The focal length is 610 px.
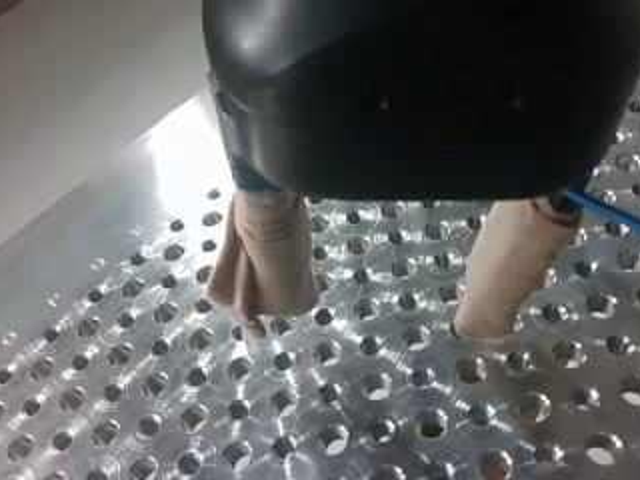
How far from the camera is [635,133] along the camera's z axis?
8.72 inches

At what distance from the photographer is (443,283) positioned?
197 mm

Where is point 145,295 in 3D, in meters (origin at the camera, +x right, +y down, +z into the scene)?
(-0.063, 0.020, 0.225)

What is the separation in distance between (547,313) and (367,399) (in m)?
0.06

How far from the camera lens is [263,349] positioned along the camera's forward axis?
197 mm

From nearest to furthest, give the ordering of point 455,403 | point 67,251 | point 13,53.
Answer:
point 455,403, point 67,251, point 13,53

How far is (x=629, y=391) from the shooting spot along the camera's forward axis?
6.28 inches

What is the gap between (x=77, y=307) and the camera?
228 mm

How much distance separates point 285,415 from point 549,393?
0.08m

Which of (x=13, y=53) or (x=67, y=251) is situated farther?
(x=13, y=53)

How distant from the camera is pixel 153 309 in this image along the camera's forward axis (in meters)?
0.22

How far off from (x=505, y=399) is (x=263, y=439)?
0.231ft

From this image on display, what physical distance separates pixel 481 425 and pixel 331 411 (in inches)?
1.70

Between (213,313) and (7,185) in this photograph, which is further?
(7,185)

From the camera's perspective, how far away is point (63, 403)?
20.2cm

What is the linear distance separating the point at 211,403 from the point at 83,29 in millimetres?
1978

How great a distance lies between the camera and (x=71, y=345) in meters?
0.22

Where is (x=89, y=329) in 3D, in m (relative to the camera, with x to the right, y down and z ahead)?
(-0.081, 0.032, 0.220)

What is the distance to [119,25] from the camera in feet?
6.16

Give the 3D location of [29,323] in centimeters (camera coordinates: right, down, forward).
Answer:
(-10.6, 3.0, 22.9)

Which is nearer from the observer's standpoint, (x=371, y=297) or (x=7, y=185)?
(x=371, y=297)

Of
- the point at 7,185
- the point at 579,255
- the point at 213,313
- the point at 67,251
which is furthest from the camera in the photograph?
the point at 7,185

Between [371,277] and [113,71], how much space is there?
65.92 inches
